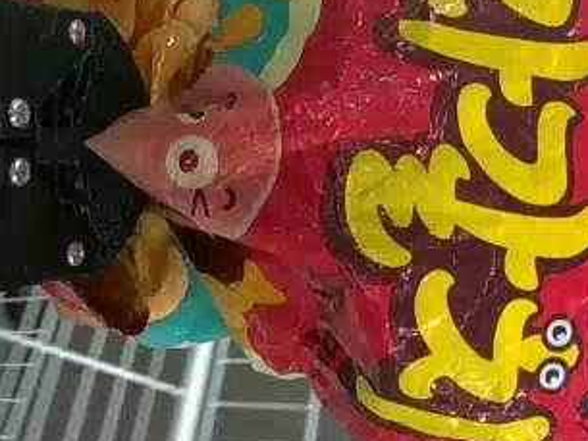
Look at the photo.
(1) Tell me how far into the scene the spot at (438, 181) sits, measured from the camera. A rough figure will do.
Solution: 15 centimeters
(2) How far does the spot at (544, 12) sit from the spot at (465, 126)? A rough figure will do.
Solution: 3 centimeters
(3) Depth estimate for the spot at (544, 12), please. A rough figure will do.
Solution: 15 centimeters
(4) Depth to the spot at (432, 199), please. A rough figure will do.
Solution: 15 centimeters
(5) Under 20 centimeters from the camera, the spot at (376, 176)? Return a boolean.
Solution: True
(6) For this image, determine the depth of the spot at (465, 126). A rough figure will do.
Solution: 15 centimeters
